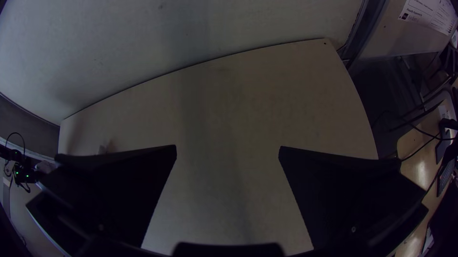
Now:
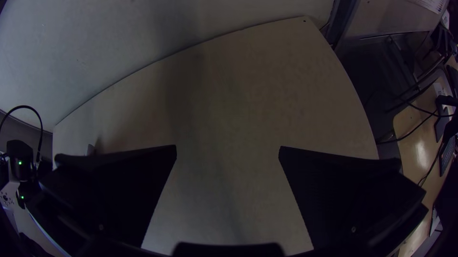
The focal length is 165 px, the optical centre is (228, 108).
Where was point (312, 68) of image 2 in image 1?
[328, 92]
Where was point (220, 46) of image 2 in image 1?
[242, 62]
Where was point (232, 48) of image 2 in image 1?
[253, 65]
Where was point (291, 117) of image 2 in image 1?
[305, 139]
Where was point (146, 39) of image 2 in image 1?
[168, 47]
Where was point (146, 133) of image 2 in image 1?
[162, 142]
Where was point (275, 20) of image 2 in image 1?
[296, 39]
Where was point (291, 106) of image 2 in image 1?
[306, 128]
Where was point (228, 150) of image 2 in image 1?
[245, 165]
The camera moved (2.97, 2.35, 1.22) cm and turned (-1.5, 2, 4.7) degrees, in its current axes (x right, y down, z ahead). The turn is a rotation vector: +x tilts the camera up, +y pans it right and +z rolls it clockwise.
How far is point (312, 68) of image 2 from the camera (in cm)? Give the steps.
In image 1: (328, 92)
Lens distortion: too large to triangulate
Depth by eye ≈ 30.8 cm
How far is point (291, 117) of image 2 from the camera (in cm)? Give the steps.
In image 1: (305, 139)
Lens distortion: too large to triangulate
Depth by eye ≈ 28.7 cm
